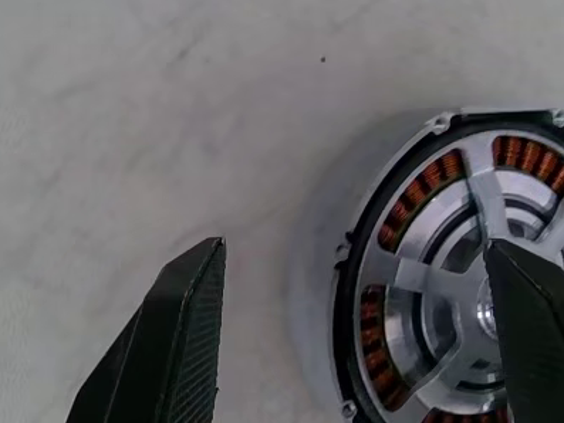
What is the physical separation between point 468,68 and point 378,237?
5.7 centimetres

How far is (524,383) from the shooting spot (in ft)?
0.280

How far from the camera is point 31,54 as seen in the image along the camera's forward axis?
109 mm

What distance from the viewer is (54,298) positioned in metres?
0.114

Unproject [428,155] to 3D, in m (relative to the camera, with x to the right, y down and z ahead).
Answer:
(0.032, -0.012, 0.119)

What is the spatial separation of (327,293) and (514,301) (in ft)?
0.156

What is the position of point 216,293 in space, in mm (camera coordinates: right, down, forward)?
(-12, 15, 106)

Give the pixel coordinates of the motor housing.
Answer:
(483, 300)

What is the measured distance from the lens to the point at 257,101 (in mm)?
125

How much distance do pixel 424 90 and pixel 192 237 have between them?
0.069 meters

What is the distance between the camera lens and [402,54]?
0.449 ft

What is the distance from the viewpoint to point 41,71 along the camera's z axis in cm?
11.0

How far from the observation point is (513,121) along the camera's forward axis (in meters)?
0.126

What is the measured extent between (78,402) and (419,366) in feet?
0.258

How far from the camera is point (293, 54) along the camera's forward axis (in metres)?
0.127
